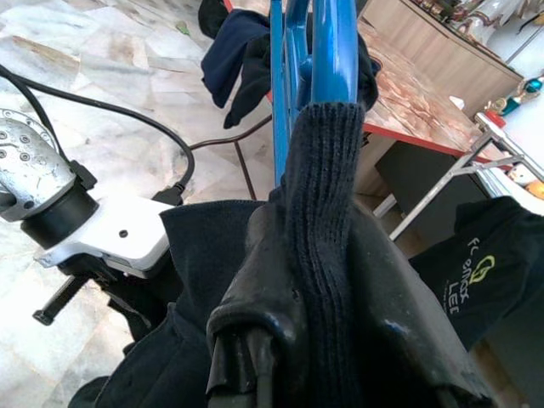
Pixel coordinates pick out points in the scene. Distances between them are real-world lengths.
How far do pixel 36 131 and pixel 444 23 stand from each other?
153.9 cm

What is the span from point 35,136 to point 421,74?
120.8 centimetres

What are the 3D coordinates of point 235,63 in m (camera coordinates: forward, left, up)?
(0.785, 0.085, 0.313)

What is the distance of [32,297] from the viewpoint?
2.804 ft

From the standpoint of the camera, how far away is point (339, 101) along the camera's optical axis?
0.071 m

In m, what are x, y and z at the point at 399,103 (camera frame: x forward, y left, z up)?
(0.841, -0.315, 0.238)

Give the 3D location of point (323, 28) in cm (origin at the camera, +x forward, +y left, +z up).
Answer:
(7.8, -1.2, 3.9)

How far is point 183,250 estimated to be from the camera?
13.8 cm

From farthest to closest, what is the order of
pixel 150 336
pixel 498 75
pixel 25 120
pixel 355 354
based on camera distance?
pixel 498 75 > pixel 25 120 > pixel 150 336 > pixel 355 354

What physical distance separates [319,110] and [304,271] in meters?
0.029

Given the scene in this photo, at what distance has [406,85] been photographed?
0.964m

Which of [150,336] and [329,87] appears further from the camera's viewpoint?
[150,336]

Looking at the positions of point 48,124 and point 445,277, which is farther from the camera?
point 445,277

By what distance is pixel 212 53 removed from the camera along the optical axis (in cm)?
81.8

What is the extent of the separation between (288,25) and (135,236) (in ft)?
0.549

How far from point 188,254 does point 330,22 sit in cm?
9.8

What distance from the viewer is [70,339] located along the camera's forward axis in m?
0.840

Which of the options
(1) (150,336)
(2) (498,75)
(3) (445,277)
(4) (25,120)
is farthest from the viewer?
(2) (498,75)

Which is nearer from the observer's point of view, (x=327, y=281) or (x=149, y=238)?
(x=327, y=281)

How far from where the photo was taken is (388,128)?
2.332ft

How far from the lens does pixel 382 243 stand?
0.067 m

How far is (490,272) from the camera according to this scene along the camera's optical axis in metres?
0.774
